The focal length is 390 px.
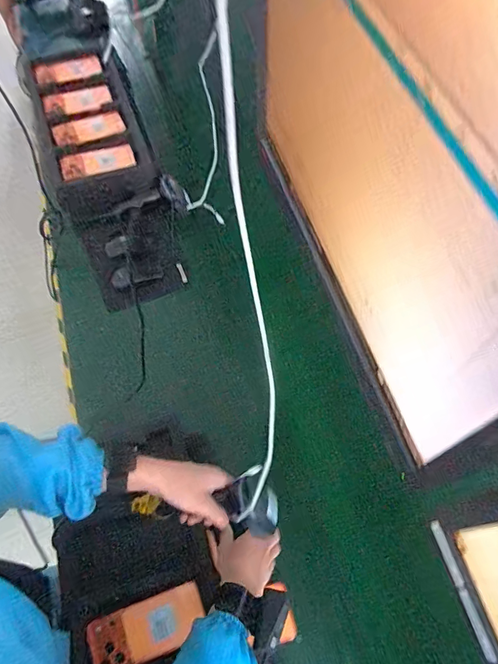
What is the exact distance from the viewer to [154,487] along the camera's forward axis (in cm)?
43.8

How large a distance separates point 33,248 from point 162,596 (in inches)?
66.38

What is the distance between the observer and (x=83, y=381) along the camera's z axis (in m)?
0.778

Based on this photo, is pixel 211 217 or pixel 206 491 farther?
pixel 211 217

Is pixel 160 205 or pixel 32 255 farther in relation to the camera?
pixel 32 255

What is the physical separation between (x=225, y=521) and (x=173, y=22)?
1317 millimetres

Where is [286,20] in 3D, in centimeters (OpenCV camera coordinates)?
(3.1, -23.8, 38.0)

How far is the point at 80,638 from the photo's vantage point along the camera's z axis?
46.1 centimetres

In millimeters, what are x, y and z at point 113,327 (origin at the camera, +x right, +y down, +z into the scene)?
(-280, 3, 839)

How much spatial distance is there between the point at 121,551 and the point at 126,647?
0.424 feet

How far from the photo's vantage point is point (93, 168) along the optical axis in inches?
37.74

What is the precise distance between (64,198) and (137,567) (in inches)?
30.00

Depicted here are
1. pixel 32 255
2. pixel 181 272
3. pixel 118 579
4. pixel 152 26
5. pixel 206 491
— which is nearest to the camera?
pixel 206 491

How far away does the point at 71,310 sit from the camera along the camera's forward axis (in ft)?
2.862

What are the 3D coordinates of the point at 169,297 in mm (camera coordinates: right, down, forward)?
(-165, -58, 863)

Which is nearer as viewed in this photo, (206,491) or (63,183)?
(206,491)

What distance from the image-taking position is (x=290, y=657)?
57.9 centimetres

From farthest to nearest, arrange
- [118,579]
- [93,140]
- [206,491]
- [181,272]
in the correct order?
[93,140], [181,272], [118,579], [206,491]

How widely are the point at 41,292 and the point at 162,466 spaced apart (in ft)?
4.941

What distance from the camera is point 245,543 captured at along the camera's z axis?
0.512m

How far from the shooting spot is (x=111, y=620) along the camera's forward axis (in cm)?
47.9

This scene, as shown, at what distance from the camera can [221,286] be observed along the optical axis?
0.862m

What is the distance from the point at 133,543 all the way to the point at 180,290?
1.699ft
